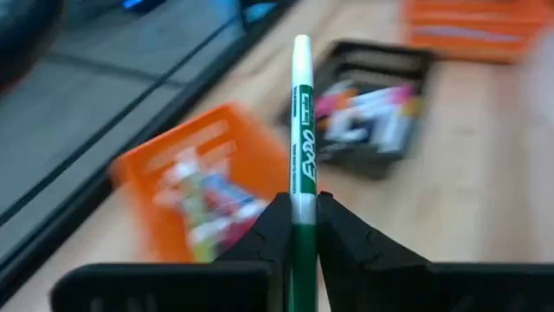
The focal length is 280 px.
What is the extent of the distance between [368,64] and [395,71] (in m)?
0.031

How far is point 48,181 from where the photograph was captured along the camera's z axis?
1504 millimetres

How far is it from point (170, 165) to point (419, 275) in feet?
0.811

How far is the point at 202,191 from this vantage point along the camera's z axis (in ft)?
0.776

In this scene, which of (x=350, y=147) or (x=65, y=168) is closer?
(x=350, y=147)

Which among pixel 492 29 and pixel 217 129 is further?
pixel 492 29

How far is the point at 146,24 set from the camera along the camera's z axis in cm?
273.5

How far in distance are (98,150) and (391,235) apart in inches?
70.42

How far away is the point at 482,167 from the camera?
24.6cm

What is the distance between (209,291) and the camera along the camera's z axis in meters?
0.036

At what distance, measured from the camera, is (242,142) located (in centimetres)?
27.2

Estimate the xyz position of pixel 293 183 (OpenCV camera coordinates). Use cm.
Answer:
(0.5, 0.9, 10.1)

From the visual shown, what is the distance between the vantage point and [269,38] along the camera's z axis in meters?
0.454

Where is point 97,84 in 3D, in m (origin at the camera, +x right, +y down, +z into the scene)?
(-1.372, -0.561, 2.101)

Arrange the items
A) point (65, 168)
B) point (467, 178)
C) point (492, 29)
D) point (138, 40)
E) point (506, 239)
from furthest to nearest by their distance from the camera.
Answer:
point (138, 40)
point (65, 168)
point (492, 29)
point (467, 178)
point (506, 239)

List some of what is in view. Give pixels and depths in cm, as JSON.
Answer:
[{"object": "orange basket", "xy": [209, 186], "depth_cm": 24.1}, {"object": "green Expo marker", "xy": [299, 130], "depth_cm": 11.0}]

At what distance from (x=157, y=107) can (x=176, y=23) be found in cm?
129.0

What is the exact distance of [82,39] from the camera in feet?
8.838
